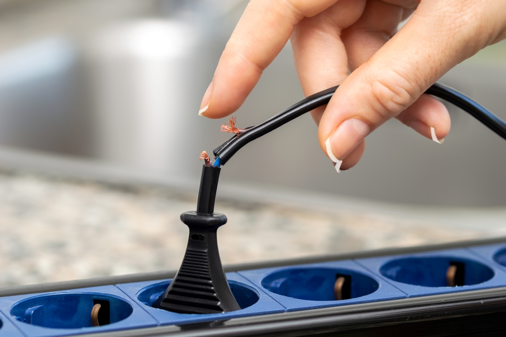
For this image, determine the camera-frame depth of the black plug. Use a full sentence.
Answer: The range from the camera to the black plug is 26.6 centimeters.
